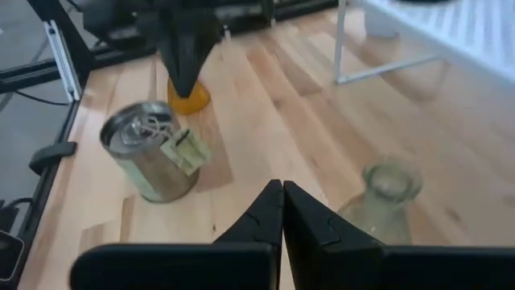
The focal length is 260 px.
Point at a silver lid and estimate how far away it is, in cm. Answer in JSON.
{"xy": [137, 129], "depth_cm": 25.4}
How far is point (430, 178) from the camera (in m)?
0.274
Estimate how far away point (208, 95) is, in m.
0.421
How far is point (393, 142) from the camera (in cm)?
31.4
